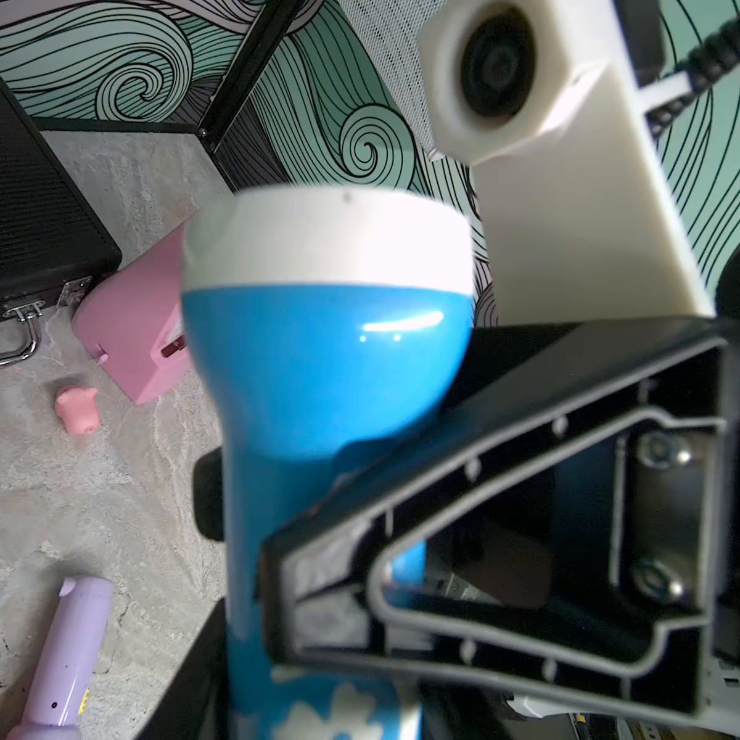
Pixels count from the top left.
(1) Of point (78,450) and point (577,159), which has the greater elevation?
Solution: point (577,159)
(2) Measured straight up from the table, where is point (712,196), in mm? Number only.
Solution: 468
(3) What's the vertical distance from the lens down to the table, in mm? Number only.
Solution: 415
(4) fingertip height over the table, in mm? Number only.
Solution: 332
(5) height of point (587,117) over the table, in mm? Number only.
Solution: 414
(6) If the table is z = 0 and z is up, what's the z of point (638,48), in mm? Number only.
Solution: 426
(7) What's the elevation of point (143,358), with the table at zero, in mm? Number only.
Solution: 53
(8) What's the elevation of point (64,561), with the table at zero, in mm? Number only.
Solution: 0
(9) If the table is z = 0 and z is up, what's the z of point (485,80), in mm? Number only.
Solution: 403
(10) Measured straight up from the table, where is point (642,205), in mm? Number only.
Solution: 415
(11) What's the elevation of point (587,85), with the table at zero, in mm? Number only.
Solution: 417
